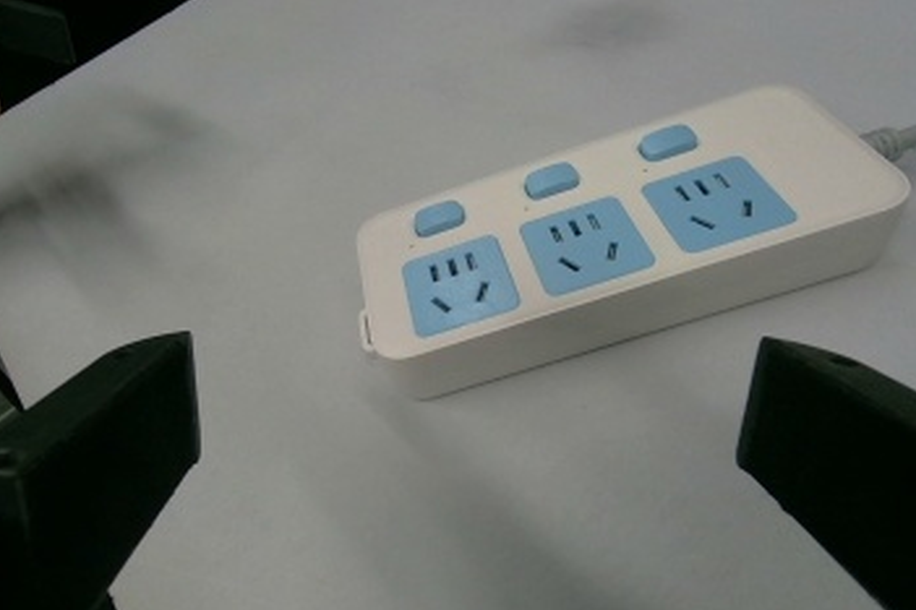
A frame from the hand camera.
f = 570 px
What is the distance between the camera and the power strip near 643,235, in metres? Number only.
0.176

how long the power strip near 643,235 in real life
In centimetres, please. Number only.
16.7

